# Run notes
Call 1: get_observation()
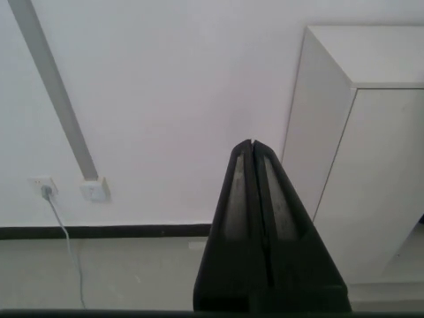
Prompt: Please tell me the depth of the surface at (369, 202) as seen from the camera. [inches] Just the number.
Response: 20.1

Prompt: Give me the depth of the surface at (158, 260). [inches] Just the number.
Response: 37.4

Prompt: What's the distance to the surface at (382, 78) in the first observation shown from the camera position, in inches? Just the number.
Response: 14.1

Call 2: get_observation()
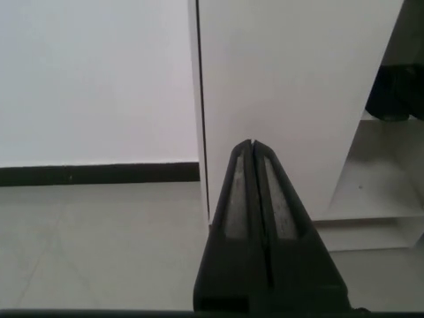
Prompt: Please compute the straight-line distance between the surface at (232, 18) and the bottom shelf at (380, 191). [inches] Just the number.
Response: 19.7

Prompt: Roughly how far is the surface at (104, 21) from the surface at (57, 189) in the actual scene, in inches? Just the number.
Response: 18.7

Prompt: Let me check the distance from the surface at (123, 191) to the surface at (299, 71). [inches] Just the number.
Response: 23.3

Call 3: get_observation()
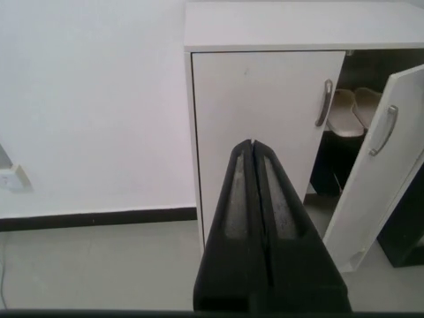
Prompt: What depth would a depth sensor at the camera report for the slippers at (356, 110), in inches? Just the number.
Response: 23.6

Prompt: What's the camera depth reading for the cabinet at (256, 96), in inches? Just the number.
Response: 17.4

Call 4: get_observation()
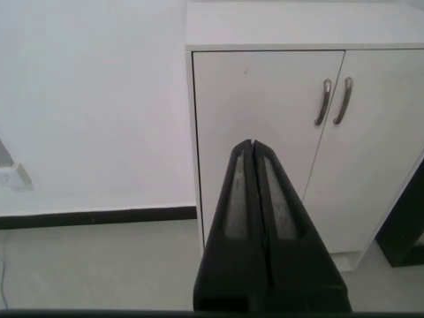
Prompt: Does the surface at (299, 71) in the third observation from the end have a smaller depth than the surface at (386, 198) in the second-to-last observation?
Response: yes

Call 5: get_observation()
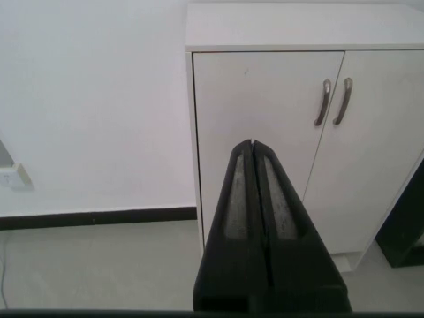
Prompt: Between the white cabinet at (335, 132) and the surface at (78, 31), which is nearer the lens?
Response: white cabinet at (335, 132)

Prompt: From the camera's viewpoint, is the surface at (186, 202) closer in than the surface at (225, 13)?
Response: no

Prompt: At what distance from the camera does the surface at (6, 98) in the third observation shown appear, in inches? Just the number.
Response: 27.8

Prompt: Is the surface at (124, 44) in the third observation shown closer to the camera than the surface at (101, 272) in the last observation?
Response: yes

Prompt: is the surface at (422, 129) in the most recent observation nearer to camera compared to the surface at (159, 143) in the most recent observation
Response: yes

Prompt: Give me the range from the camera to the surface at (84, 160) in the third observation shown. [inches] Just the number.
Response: 33.0

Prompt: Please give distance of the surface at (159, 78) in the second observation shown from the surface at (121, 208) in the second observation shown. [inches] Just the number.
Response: 13.6

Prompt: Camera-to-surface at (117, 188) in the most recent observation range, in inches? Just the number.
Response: 36.4

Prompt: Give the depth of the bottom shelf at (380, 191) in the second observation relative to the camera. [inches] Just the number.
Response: 23.5

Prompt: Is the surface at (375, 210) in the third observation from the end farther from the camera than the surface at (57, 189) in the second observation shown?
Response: no

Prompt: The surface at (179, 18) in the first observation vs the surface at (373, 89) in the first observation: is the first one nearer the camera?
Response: no

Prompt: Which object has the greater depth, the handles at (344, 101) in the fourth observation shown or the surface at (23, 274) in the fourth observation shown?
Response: surface at (23, 274) in the fourth observation shown

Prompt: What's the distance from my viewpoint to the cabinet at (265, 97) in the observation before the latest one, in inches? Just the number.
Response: 17.7

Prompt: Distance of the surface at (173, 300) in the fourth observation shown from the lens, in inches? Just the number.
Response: 32.9

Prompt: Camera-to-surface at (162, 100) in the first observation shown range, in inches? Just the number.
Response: 26.3

